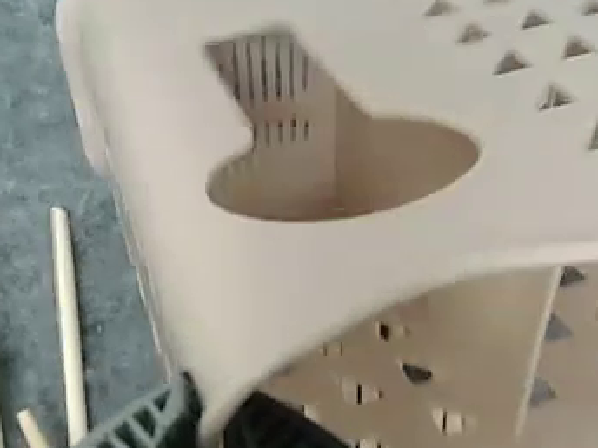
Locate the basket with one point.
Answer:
[461,249]

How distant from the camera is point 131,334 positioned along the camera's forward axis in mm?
254

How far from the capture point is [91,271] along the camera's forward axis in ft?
0.848

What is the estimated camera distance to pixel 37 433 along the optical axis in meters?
0.240

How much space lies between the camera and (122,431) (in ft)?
0.366

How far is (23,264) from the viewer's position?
256mm

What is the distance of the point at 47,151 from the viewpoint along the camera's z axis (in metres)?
0.266

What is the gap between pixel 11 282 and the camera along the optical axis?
0.255m

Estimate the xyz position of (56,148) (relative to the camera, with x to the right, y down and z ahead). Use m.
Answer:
(-0.082, -0.025, 0.266)

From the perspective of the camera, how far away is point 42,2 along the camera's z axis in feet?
0.927

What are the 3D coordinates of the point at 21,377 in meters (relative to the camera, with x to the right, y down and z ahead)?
(-0.090, 0.050, 0.251)
